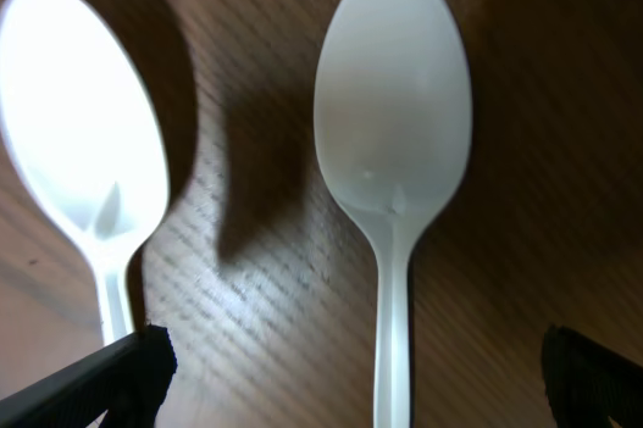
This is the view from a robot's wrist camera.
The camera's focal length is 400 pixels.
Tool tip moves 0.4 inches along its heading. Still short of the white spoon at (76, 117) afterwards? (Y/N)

Y

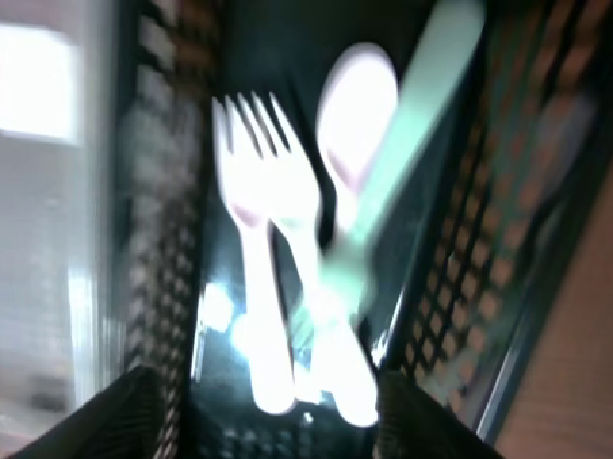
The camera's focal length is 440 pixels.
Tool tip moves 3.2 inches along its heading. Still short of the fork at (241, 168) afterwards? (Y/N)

Y

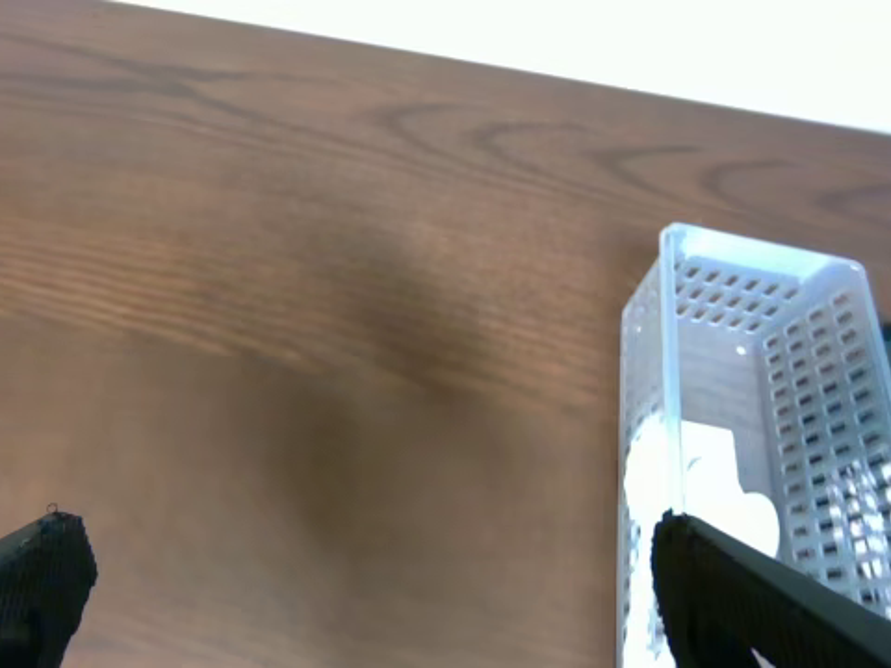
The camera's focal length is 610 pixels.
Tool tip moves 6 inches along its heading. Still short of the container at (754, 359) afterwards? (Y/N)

Y

